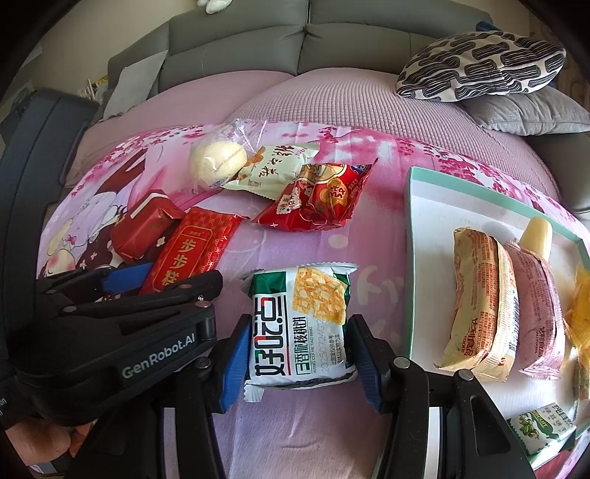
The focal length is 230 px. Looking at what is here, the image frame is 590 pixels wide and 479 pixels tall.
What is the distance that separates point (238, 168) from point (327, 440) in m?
0.218

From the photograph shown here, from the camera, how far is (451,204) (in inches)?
6.76

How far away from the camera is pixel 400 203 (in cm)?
17.8

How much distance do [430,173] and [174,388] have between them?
22.2 centimetres

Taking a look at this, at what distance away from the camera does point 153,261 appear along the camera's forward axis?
0.543 ft

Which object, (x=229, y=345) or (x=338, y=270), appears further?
(x=338, y=270)

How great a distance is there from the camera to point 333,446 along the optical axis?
91mm

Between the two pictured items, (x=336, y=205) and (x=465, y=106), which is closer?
(x=336, y=205)

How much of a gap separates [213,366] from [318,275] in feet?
0.222

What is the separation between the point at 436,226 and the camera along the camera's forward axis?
161 mm

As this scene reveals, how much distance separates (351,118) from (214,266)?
0.292 meters

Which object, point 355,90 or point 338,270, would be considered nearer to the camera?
point 338,270

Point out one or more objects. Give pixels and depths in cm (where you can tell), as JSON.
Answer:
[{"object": "tray", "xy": [420, 228], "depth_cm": 16.0}, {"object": "yellow wrapped cake", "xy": [479, 306], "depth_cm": 8.7}, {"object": "pale stick", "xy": [536, 230]}, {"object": "small green packet", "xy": [542, 427]}]

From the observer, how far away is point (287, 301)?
0.110 m

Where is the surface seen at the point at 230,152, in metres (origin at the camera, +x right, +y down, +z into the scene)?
(-0.060, -0.094, 0.177)

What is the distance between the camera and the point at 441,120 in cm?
27.1

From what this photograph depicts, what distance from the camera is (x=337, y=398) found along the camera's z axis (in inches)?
4.15

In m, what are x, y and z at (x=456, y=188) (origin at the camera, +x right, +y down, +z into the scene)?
(0.141, -0.064, 0.160)
